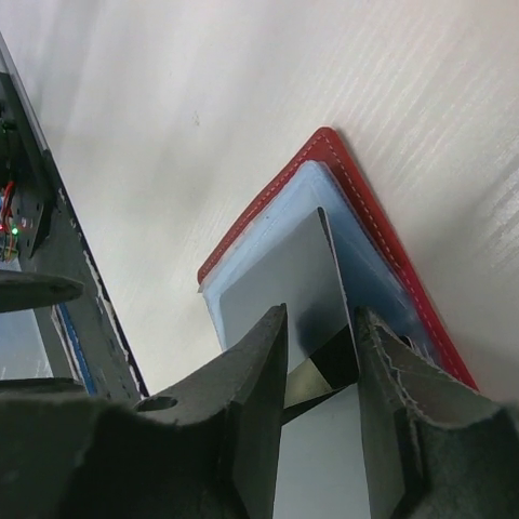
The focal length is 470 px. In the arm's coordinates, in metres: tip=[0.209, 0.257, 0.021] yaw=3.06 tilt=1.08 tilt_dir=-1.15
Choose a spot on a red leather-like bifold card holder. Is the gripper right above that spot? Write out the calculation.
Red leather-like bifold card holder: pixel (361, 254)
Where the gripper would land: (329, 312)
Offset right in the image ~ 0.008 m
Offset up in the image ~ 0.020 m
Image right, in the arm's axes = (cos(yaw), sin(yaw)) = (cos(3.06), sin(3.06)) = (-0.997, 0.082)
Image up, in the arm's axes = (-sin(yaw), cos(yaw)) = (-0.082, -0.997)
Move = offset right * image right + offset up * image up = 0.008 * (-0.997, 0.082) + 0.020 * (-0.082, -0.997) = (-0.010, -0.019) m
New position = tip + move = (0.209, 0.257) + (-0.010, -0.019) = (0.199, 0.238) m
Distance to move = sqrt((-0.010)**2 + (-0.019)**2) = 0.021 m
Lined up (within 0.02 m)? 0.021 >= 0.02, so no
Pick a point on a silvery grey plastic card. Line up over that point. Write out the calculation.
Silvery grey plastic card: pixel (284, 282)
Where the gripper would land: (329, 312)
Offset right in the image ~ -0.024 m
Offset up in the image ~ 0.009 m
Image right, in the arm's axes = (cos(yaw), sin(yaw)) = (cos(3.06), sin(3.06)) = (-0.997, 0.082)
Image up, in the arm's axes = (-sin(yaw), cos(yaw)) = (-0.082, -0.997)
Move = offset right * image right + offset up * image up = -0.024 * (-0.997, 0.082) + 0.009 * (-0.082, -0.997) = (0.023, -0.011) m
New position = tip + move = (0.209, 0.257) + (0.023, -0.011) = (0.232, 0.246) m
Distance to move = sqrt(0.023**2 + (-0.011)**2) = 0.025 m
Lined up before moving (within 0.02 m)? 0.025 >= 0.02, so no
